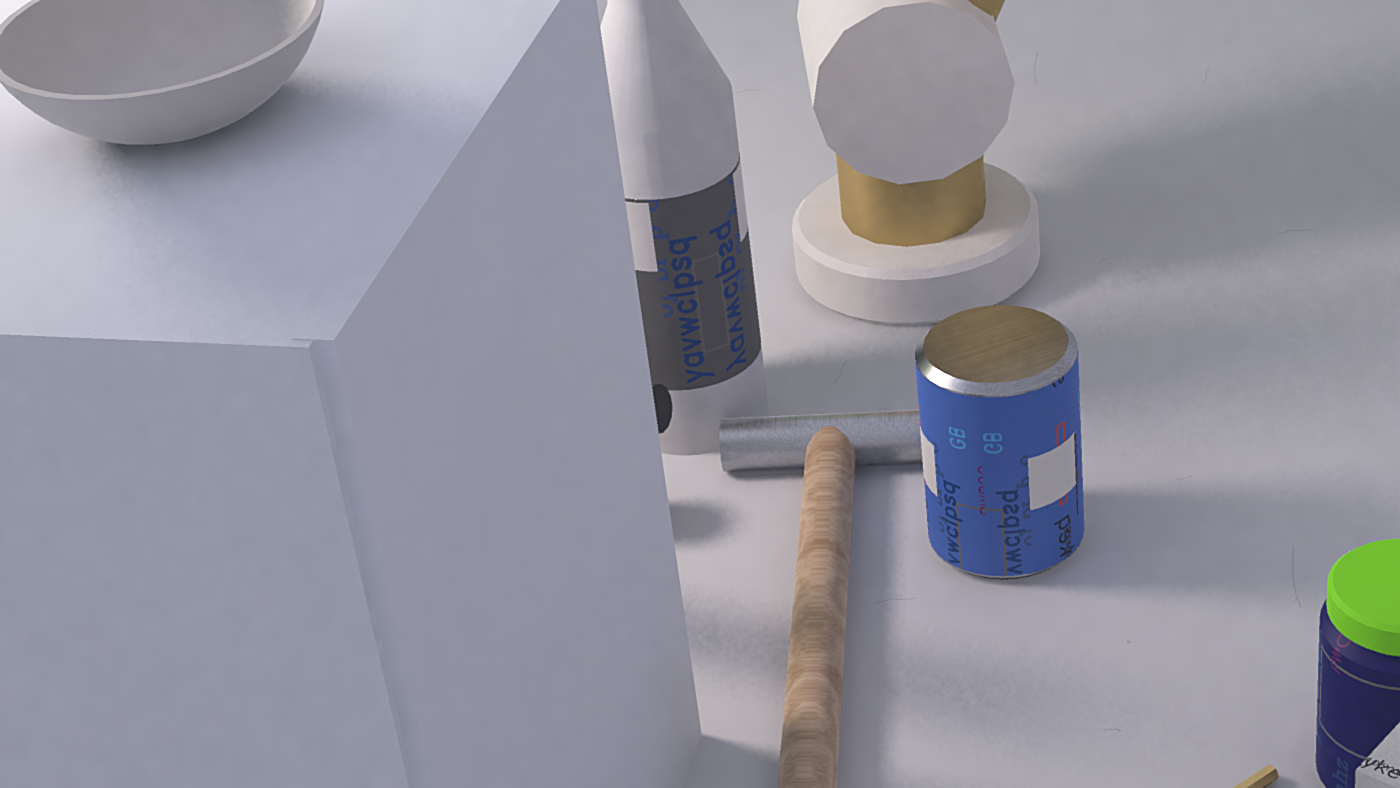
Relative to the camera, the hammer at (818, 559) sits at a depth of 1.188 metres.
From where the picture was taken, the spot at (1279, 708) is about 1.105 metres away.
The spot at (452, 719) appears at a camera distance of 0.829 metres.
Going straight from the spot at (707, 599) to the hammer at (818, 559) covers 0.061 metres.
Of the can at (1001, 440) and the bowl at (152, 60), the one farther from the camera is the can.
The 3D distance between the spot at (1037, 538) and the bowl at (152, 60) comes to 0.492 metres.
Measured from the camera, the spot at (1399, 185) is 1.465 metres away.
